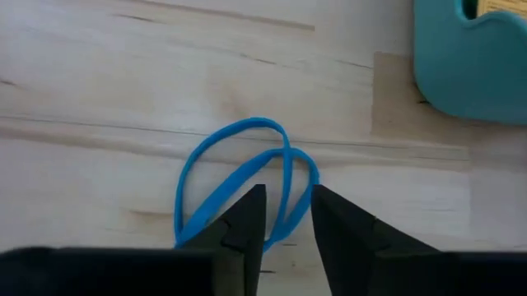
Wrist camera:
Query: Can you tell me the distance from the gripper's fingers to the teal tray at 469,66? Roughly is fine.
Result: ~3 in
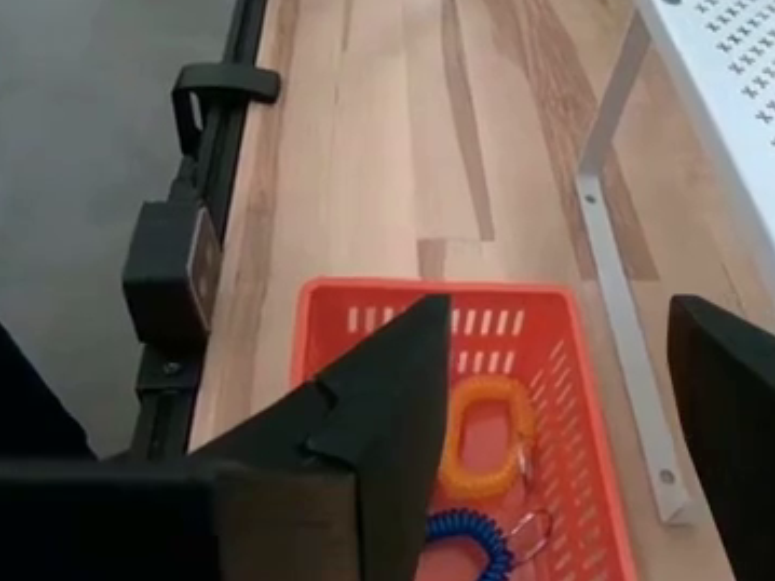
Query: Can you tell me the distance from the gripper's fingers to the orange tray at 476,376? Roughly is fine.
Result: ~8 in
